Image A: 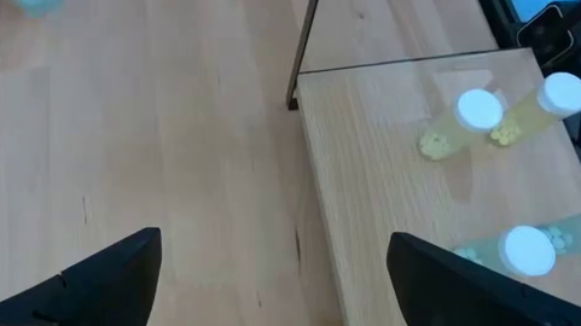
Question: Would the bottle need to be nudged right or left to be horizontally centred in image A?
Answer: left

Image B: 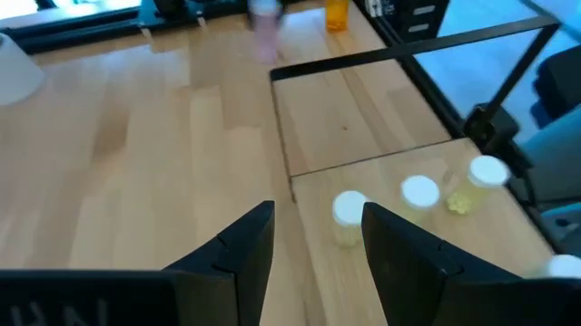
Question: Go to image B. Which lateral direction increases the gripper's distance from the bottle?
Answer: left

